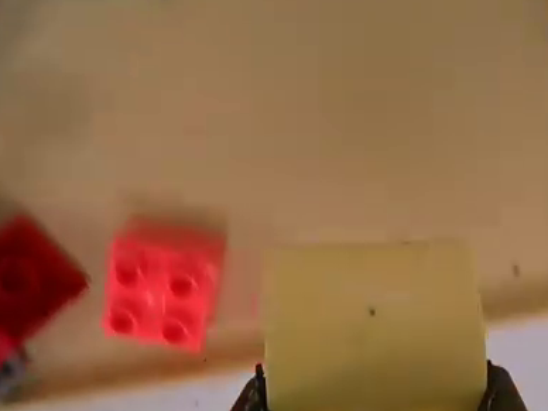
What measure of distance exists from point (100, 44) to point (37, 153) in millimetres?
42

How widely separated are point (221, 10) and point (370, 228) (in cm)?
8.2

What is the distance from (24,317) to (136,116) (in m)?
0.075

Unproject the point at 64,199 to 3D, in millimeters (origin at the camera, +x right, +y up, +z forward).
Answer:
(-69, 2, 190)

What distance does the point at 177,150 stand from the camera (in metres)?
0.181

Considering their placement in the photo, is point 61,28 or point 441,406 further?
point 61,28

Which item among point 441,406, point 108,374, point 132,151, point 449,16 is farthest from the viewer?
point 108,374

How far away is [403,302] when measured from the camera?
83mm

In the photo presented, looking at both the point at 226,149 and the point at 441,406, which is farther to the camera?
the point at 226,149

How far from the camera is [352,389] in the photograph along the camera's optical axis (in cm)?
7.9

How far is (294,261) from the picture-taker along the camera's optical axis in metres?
0.088

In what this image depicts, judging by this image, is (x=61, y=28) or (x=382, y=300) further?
(x=61, y=28)

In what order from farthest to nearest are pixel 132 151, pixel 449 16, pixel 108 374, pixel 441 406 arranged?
pixel 108 374 > pixel 132 151 > pixel 449 16 > pixel 441 406

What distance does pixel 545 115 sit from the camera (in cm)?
16.1

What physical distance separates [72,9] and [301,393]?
14.4 centimetres

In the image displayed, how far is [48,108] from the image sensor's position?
183 mm

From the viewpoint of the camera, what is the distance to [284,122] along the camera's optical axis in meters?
0.173

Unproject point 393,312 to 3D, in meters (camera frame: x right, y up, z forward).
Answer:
(0.018, -0.016, 0.082)

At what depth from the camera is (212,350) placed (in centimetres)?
19.7

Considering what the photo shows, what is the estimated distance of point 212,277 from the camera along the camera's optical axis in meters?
0.170

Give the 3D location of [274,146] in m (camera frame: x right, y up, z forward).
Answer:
(0.001, 0.019, 0.176)

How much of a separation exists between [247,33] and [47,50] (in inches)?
2.49

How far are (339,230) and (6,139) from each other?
11.2 centimetres
